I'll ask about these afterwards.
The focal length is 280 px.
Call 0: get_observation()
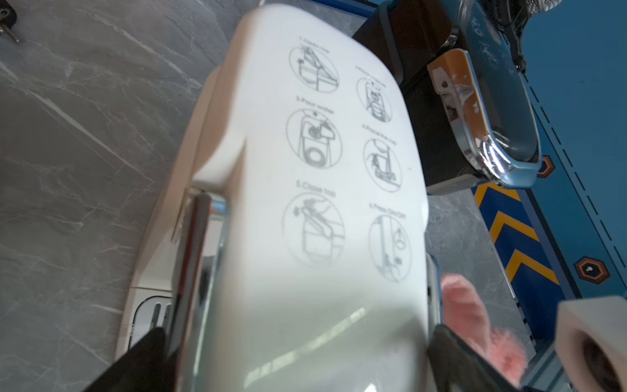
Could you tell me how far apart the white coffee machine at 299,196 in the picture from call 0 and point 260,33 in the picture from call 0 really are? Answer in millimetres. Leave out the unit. 57
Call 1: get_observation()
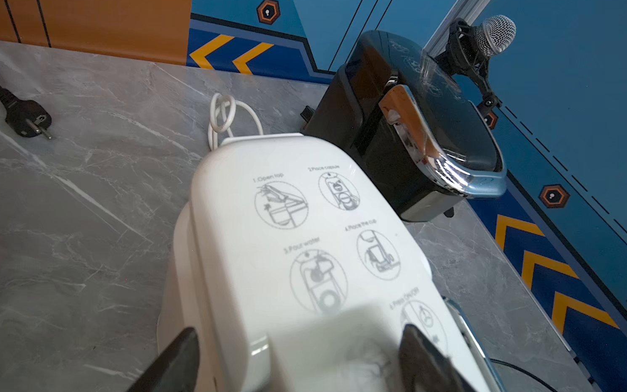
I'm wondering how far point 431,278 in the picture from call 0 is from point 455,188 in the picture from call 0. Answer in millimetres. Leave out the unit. 173
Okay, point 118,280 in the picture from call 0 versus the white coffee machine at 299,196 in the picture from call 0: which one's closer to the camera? white coffee machine at 299,196 in the picture from call 0
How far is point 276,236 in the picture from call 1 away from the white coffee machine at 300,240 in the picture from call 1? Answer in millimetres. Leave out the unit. 9
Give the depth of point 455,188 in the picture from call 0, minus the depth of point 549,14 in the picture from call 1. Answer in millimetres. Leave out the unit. -298
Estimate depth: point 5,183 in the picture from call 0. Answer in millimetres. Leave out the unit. 224
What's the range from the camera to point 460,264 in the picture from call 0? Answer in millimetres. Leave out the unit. 527
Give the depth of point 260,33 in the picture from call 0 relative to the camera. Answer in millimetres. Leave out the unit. 96
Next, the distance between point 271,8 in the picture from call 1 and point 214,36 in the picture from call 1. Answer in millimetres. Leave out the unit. 117
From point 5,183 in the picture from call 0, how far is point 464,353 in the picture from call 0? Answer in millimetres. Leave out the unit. 336
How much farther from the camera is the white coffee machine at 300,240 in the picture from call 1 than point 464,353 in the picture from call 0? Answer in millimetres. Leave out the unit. 29
